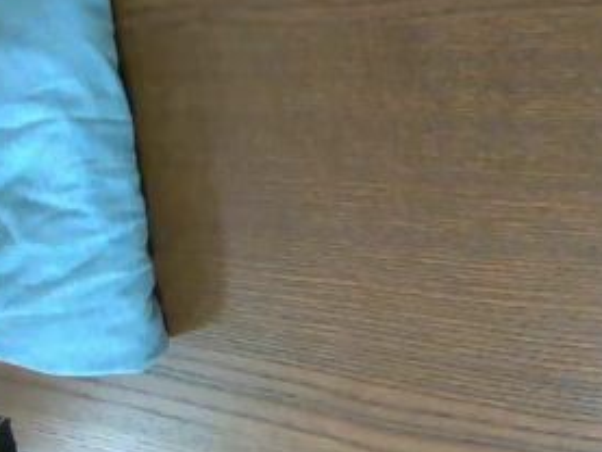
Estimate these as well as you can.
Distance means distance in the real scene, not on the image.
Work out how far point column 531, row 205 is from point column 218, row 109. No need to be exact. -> Approximately 5 inches
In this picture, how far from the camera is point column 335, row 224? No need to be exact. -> Approximately 11 inches
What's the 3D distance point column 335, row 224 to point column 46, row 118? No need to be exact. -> Approximately 5 inches
